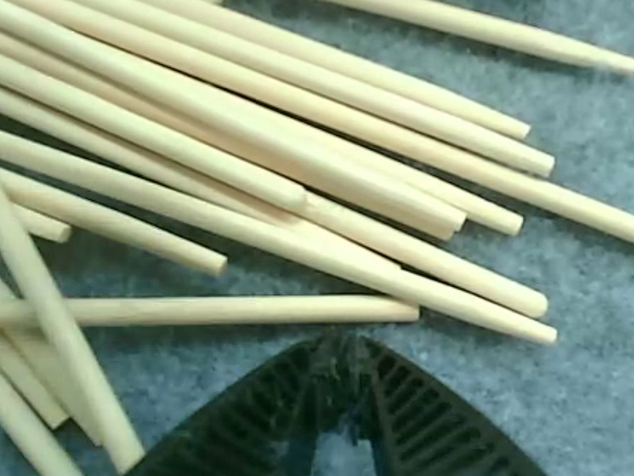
> Estimate how far from the lens the chopsticks @ [228, 139] is.
approximately 13.6cm
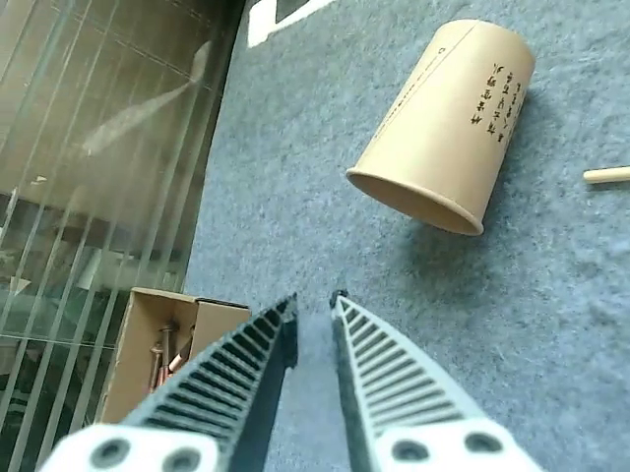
> Estimate how far from the lens the surface at [416, 121] is.
approximately 20.3cm
